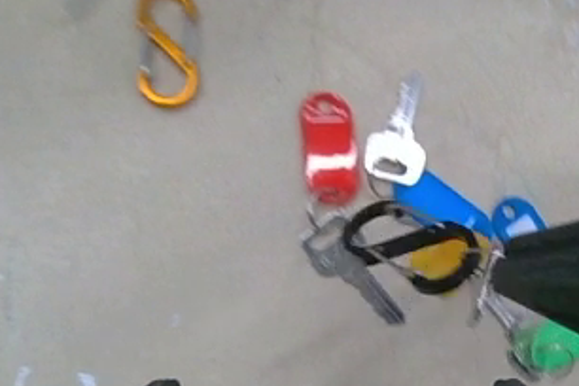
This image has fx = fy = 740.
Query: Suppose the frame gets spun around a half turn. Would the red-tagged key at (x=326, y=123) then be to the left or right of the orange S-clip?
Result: Left.
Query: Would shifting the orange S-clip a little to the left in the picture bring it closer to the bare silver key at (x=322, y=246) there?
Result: No.
